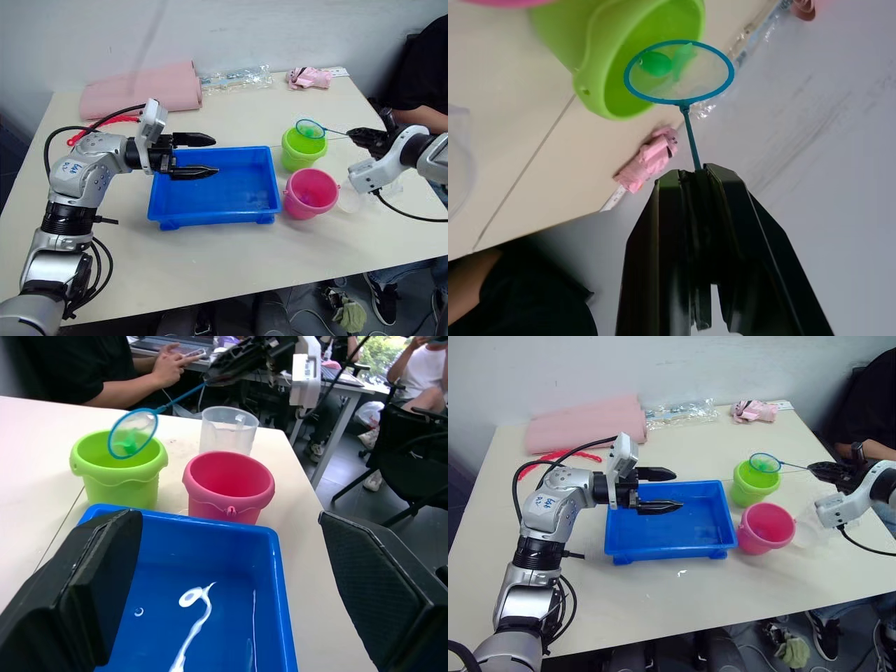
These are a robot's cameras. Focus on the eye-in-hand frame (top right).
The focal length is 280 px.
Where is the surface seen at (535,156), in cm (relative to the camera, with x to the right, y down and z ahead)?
(-17.3, -1.3, 34.5)

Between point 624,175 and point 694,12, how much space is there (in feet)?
1.49

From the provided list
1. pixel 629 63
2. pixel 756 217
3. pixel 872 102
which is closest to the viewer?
pixel 756 217

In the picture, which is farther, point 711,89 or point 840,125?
point 840,125

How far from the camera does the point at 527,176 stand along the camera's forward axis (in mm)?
363

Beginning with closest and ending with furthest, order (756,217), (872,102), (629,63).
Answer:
(756,217)
(629,63)
(872,102)

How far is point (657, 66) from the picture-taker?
0.567 feet

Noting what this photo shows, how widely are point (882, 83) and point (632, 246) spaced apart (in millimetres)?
742

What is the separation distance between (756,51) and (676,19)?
54.1cm

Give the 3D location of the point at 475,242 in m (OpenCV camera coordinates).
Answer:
(-0.285, 0.110, 0.391)

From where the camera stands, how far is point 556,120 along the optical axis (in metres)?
0.32

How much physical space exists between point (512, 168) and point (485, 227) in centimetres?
12.0

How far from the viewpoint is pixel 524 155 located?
12.85 inches

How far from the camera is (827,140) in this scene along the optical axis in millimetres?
638

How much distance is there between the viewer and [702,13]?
0.670 ft

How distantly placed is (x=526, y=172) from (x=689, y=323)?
35.4 centimetres

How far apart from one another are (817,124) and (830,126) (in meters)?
0.03

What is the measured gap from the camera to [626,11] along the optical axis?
156 mm

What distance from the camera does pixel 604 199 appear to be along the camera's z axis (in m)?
0.71

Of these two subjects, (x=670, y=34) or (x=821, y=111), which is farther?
(x=821, y=111)

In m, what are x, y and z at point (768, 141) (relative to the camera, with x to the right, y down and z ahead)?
(0.237, -0.061, 0.678)

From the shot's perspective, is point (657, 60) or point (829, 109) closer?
point (657, 60)

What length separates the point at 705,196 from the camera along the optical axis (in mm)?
74
